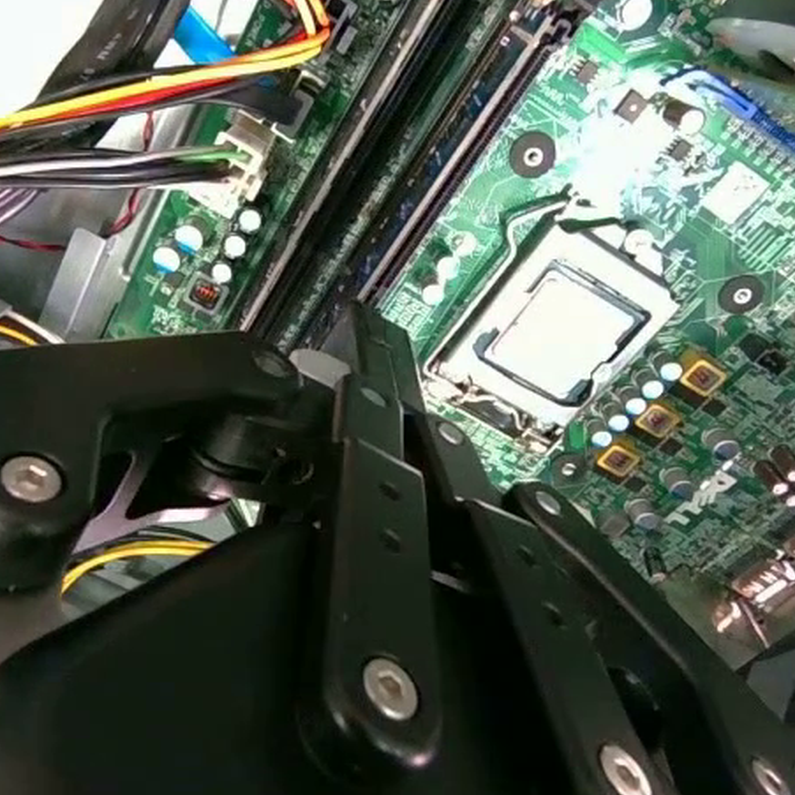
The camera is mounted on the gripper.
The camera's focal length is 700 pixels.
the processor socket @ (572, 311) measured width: 6.5 cm
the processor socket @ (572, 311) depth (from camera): 20.1 cm
